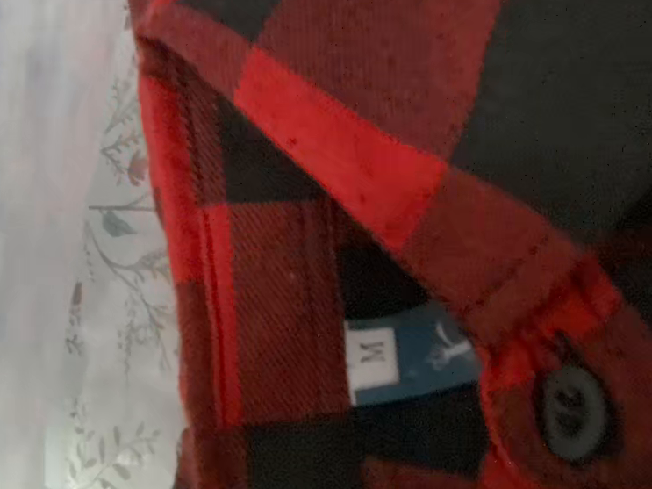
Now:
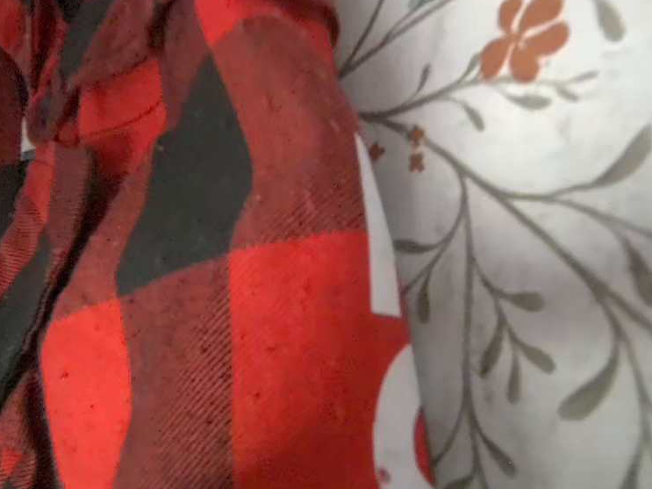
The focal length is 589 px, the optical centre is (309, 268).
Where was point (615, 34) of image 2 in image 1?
out of view
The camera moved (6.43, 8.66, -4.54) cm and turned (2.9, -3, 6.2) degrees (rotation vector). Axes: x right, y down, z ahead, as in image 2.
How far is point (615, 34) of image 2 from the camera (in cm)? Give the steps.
In image 1: out of view, so can't triangulate
Depth ≈ 9.4 cm
